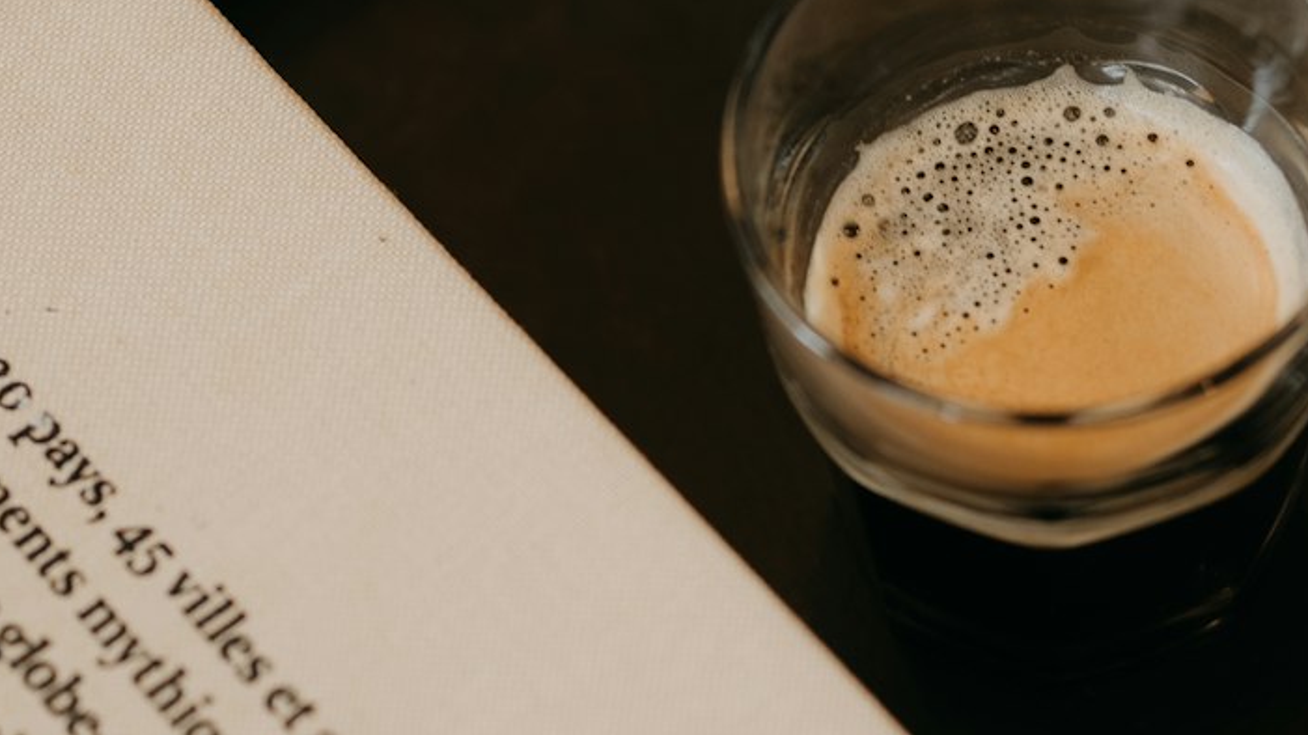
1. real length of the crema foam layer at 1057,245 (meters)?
Looks like 0.053 m.
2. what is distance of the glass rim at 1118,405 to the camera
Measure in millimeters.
I'd estimate 381 mm.
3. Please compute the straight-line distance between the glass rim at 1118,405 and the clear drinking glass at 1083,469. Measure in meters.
Around 0.018 m, point to point.
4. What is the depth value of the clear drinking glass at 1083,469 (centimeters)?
The depth is 39.8 cm.
